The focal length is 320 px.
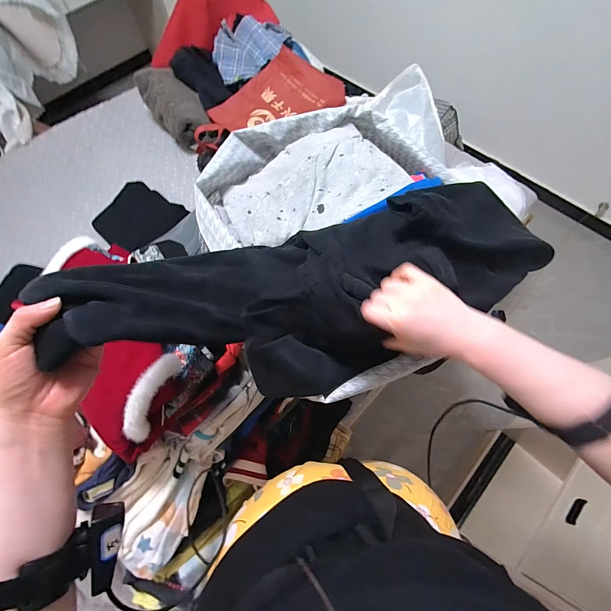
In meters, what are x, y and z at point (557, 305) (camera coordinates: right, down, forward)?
(1.501, -0.002, 1.877)

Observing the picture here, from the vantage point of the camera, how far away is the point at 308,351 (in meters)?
0.438

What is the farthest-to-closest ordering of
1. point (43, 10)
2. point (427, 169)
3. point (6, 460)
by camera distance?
point (43, 10) → point (427, 169) → point (6, 460)

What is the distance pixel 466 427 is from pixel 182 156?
175.9 centimetres

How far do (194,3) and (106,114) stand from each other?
23.62 inches

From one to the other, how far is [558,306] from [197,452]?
213.6 centimetres

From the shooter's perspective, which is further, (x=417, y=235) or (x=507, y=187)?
(x=507, y=187)

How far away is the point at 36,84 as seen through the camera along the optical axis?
1.544 metres

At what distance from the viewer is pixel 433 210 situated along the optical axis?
1.427 feet

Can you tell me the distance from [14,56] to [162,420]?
1937mm

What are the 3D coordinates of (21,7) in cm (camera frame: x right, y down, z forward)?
(-120.9, -127.2, 134.6)

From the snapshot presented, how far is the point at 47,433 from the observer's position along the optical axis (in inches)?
10.98

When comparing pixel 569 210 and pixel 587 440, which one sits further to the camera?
pixel 569 210

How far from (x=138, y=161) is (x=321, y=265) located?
126.4 cm

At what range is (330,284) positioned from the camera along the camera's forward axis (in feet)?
1.553

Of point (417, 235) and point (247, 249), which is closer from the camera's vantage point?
point (417, 235)

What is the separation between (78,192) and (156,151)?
359mm

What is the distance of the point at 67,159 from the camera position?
4.491 ft

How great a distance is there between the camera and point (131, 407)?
1.526 ft

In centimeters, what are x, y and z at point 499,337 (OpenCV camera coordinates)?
(19.9, 3.3, 32.4)

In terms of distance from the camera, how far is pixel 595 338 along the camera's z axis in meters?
1.737

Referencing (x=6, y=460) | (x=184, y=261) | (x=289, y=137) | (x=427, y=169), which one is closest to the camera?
(x=6, y=460)

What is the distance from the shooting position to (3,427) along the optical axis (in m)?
0.260
